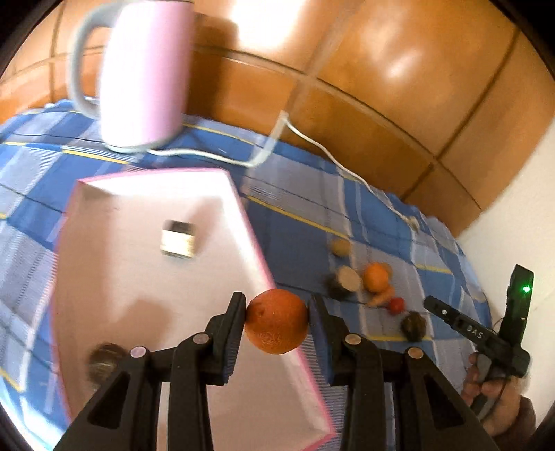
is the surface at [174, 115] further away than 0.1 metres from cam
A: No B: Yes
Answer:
B
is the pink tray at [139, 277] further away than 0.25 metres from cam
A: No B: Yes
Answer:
A
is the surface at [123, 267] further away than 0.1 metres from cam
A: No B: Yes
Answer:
B
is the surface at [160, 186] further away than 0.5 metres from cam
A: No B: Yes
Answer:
A
